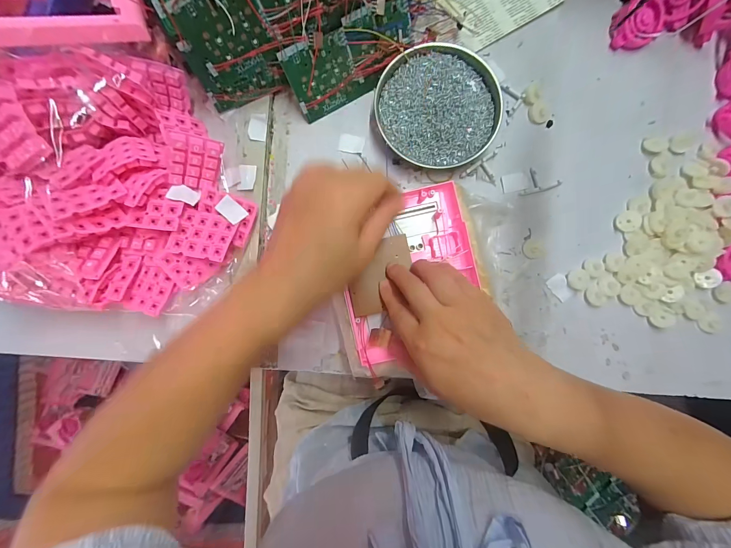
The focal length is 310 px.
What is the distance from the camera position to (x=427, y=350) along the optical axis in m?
0.239

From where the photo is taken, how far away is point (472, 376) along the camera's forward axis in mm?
230

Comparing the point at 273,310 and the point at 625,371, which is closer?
the point at 273,310

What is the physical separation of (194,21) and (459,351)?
1.164ft

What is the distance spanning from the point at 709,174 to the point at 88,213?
2.113 feet

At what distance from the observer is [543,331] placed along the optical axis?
1.156 ft

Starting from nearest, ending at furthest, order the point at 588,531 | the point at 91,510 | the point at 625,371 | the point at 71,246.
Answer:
the point at 91,510 → the point at 588,531 → the point at 71,246 → the point at 625,371

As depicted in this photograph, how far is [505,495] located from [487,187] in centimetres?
29.8

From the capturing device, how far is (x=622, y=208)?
0.356 meters

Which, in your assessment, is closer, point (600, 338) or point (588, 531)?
point (588, 531)

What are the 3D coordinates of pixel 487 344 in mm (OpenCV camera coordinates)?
(92, 53, 233)

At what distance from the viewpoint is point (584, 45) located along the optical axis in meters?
0.364

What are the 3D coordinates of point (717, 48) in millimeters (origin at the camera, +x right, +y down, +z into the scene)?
(409, -263, 361)

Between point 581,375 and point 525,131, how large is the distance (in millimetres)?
285

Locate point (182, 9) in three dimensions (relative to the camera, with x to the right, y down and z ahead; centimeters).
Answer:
(-15.3, -22.1, 26.0)

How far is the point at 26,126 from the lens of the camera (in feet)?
0.866

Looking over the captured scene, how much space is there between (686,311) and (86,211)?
0.623 metres

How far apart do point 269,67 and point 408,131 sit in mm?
162

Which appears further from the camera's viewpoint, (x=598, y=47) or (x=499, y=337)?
(x=598, y=47)

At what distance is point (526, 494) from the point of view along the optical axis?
253 mm

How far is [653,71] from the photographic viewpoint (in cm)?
36.2

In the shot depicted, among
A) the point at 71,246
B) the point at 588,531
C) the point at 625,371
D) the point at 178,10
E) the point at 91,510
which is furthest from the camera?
the point at 625,371

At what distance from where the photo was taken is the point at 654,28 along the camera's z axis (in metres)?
0.351
